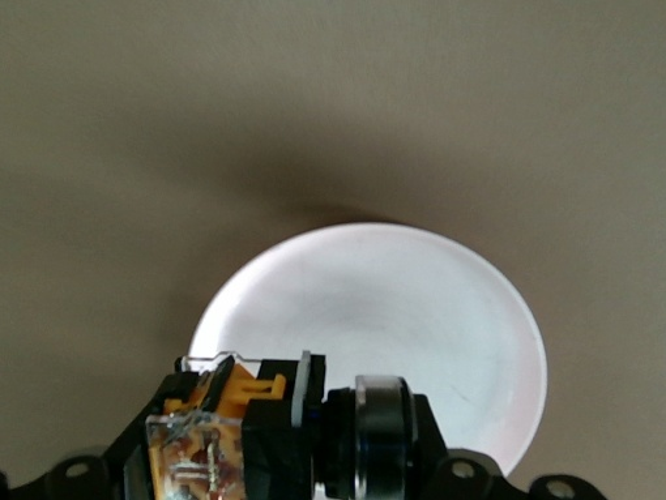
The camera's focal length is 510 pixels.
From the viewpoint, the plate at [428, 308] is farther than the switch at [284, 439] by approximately 0.15 m.
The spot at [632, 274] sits 0.27 m from the camera.
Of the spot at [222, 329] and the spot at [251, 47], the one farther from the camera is the spot at [222, 329].
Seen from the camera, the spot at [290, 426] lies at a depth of 0.12 m.
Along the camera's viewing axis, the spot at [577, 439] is 0.30 m out.
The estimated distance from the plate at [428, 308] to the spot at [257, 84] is 0.14 m.
